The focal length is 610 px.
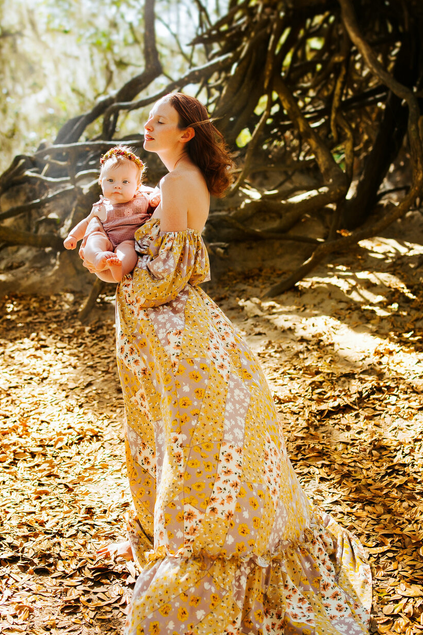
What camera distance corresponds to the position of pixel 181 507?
1.96m

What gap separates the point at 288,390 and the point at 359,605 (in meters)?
1.72

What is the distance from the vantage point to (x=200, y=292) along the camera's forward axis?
2.23 meters

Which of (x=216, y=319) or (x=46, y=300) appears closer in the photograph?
(x=216, y=319)

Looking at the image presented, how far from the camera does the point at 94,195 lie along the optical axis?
5.27 metres

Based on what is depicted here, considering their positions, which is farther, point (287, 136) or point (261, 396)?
point (287, 136)

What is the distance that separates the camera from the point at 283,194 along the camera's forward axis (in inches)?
225

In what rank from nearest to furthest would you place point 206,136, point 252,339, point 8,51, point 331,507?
point 206,136 → point 331,507 → point 252,339 → point 8,51

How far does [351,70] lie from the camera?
6620mm

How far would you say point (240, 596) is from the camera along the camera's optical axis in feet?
6.54

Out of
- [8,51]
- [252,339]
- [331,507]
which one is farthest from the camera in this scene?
[8,51]

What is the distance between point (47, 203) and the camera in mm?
6089

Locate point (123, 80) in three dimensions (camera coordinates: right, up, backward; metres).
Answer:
(-1.65, 4.47, -11.18)

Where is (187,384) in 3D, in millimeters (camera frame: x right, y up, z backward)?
(-79, -217, -1998)

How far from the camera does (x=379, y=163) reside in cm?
616

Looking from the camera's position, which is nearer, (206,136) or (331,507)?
(206,136)

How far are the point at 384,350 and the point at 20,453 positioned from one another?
2406mm

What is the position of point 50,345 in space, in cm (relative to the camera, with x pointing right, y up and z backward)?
(-131, -22, -490)

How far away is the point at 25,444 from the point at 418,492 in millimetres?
2109

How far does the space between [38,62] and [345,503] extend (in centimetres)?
897

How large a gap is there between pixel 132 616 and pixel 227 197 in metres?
4.77

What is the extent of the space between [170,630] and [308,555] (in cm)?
65

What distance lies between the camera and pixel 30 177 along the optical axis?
638 centimetres
